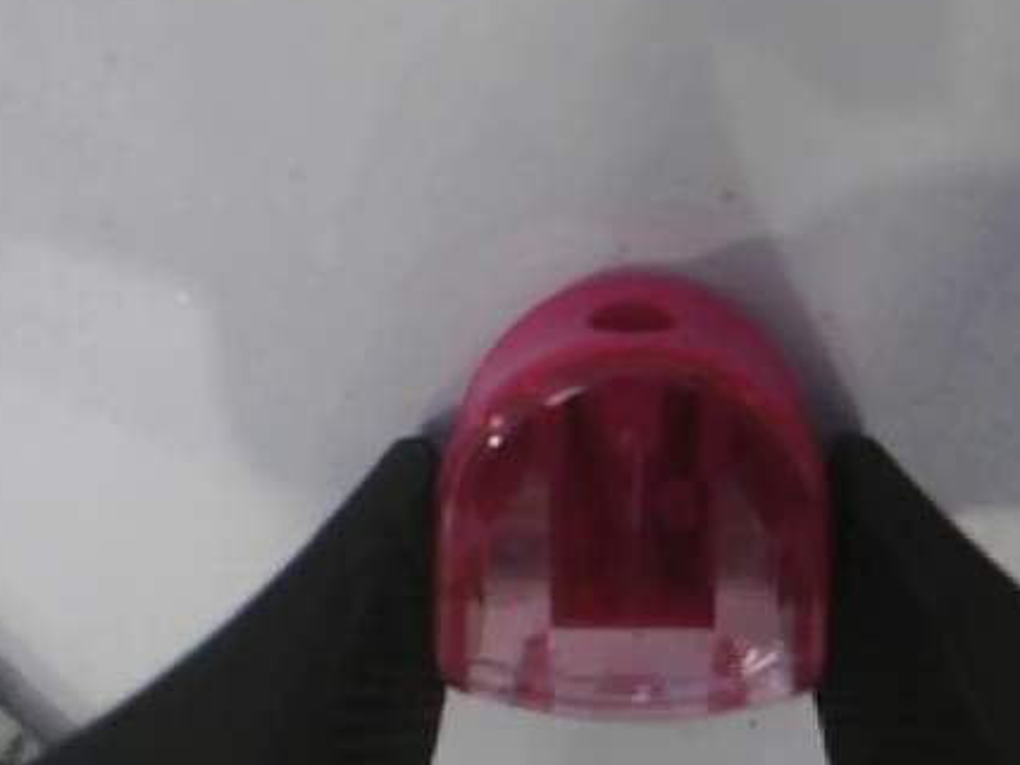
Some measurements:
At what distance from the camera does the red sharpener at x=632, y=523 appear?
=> The red sharpener at x=632, y=523 sits about 104mm away.
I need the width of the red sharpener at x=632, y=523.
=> My estimate is 34mm.
